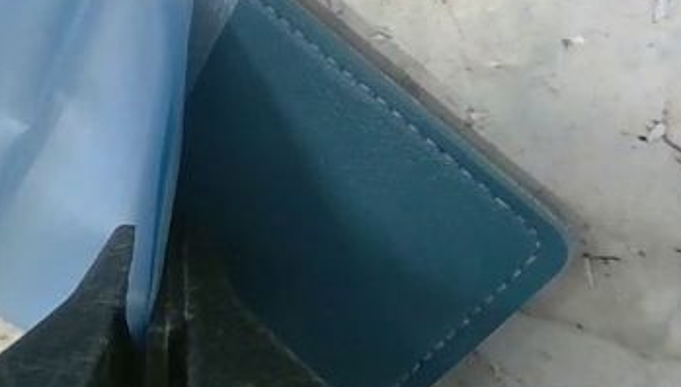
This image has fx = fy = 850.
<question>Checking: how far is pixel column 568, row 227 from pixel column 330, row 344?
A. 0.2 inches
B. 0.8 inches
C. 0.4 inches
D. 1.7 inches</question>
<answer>D</answer>
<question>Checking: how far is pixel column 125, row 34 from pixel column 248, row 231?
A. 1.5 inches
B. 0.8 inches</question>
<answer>A</answer>
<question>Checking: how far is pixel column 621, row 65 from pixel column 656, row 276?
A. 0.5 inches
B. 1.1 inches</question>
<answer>B</answer>
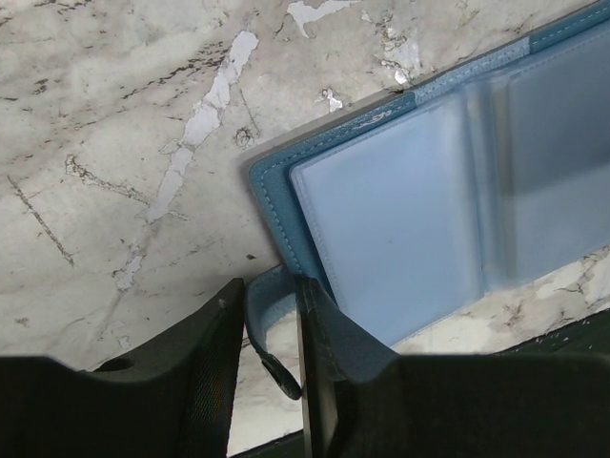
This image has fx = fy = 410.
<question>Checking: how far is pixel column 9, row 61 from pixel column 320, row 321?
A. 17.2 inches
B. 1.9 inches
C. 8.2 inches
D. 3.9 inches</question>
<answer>D</answer>
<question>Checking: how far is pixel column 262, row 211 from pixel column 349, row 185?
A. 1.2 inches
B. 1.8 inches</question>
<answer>A</answer>
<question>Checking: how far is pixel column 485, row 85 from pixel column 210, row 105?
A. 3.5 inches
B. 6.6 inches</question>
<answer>A</answer>
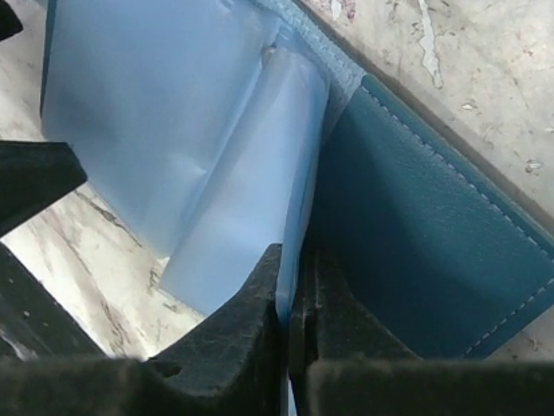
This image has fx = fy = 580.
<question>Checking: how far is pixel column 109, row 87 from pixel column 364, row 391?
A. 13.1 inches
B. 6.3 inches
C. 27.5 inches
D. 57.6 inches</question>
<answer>B</answer>
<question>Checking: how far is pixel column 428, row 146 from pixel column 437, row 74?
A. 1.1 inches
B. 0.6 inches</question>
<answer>B</answer>
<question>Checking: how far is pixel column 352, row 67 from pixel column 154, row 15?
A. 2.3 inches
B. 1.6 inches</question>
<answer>A</answer>
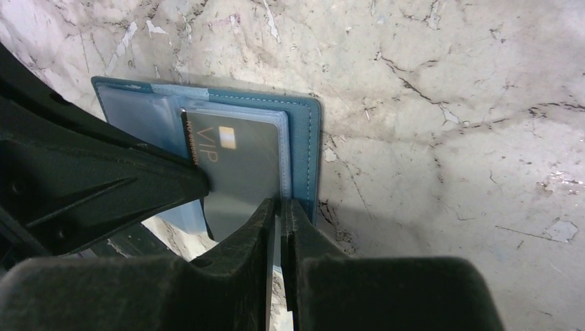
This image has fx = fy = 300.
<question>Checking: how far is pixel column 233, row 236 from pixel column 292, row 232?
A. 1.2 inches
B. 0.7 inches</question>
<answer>B</answer>
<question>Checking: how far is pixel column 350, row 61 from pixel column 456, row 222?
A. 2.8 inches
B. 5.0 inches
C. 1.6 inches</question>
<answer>A</answer>
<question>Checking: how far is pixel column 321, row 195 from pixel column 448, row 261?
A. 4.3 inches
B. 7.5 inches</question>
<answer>A</answer>
